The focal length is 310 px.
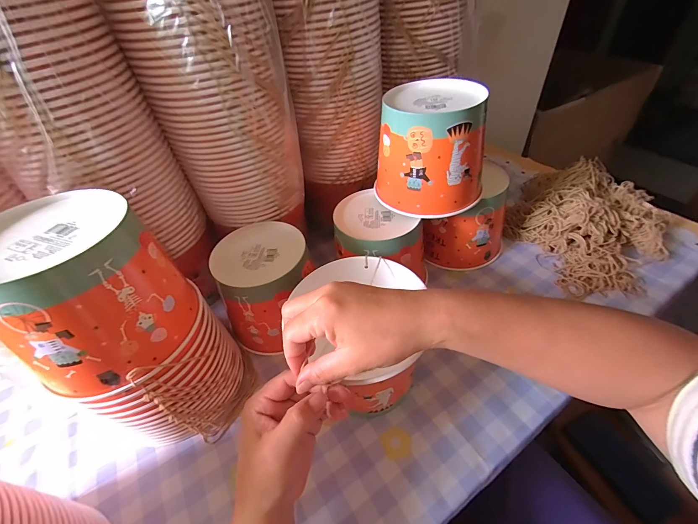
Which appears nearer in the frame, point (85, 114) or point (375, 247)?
point (85, 114)

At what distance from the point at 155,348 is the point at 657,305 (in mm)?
668

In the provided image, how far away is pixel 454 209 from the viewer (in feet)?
1.448

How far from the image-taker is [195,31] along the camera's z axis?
317 millimetres

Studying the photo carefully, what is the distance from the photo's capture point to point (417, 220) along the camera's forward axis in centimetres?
44.6

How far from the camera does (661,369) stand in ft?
0.717

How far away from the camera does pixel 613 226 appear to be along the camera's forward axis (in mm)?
520

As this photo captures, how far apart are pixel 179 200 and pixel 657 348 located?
1.670 feet

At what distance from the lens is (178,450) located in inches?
15.14

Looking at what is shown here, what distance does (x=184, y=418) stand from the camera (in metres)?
0.361

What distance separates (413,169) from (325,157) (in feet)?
0.539

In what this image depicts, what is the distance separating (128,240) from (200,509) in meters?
0.296

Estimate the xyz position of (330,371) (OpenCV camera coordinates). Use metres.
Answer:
(-0.014, 0.083, 0.240)

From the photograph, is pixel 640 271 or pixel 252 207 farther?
pixel 640 271

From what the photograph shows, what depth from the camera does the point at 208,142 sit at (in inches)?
15.36

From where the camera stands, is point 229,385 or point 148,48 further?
point 229,385

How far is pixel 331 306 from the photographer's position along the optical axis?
227mm

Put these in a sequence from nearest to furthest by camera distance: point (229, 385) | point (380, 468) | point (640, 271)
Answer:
point (380, 468) < point (229, 385) < point (640, 271)

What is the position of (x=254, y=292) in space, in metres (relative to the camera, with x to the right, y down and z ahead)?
(-0.119, 0.038, 0.395)

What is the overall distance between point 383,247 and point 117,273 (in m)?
0.295

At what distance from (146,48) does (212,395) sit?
0.391 meters

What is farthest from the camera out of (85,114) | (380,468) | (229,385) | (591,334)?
(229,385)

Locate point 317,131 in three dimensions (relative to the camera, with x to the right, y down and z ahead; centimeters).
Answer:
(-5.0, -20.2, 48.5)
